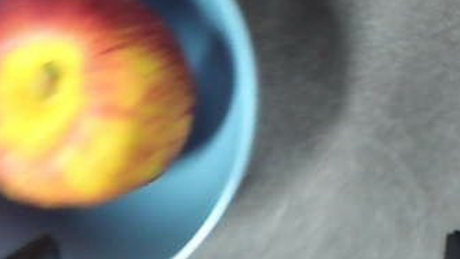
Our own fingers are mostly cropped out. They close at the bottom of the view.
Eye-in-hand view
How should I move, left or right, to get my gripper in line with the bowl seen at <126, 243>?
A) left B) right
A
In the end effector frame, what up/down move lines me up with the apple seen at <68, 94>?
Up by 10 millimetres.
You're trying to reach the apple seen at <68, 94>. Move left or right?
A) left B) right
A
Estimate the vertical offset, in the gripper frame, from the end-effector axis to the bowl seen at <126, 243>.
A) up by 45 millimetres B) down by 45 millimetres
B
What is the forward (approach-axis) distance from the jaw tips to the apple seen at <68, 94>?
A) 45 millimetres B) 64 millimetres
B
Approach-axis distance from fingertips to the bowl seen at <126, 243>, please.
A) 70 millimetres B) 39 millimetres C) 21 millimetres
A
